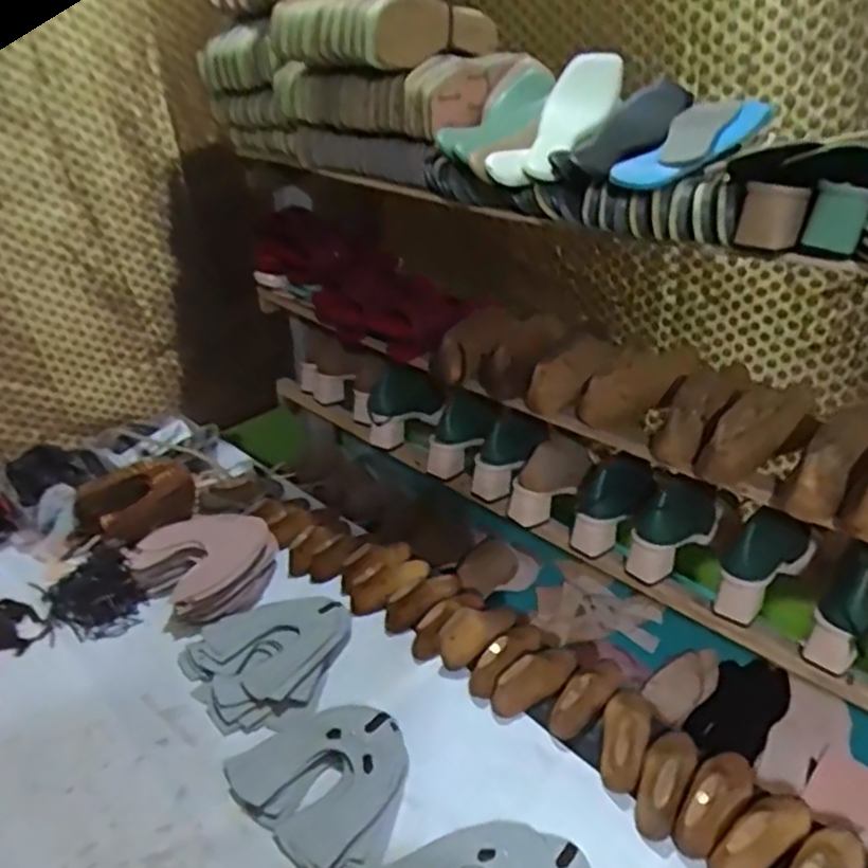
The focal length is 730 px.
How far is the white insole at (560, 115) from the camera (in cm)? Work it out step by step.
Opposite edges: (618, 54), (504, 186)
True size ≈ 20.5 cm
Size in the image = √((618 - 504)² + (186 - 54)²) = 174 px
Distance = focal length × true size / size in the image = 730 × 20.5 / 174 = 86.0 cm
